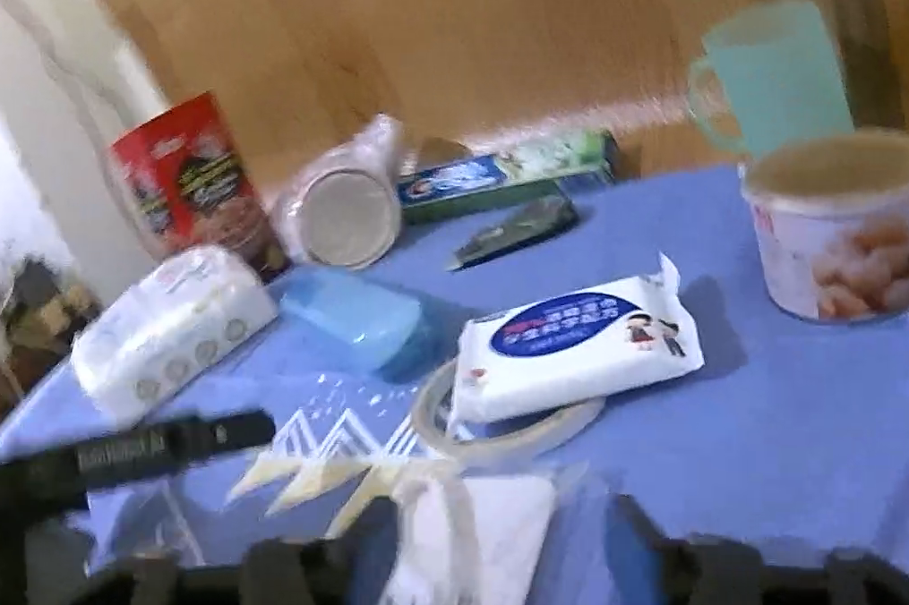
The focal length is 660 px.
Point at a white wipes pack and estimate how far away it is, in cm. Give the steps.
Location: (624, 333)
Edges: (454, 387), (686, 310)
Apparent size = sqrt((686 - 454)^2 + (387 - 310)^2) = 244 px
Physical size: about 10.3 cm
Depth = focal length * physical size / apparent size = 660 * 10.3 / 244 = 27.9 cm
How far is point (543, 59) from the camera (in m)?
0.517
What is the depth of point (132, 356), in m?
0.420
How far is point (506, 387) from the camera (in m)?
0.262
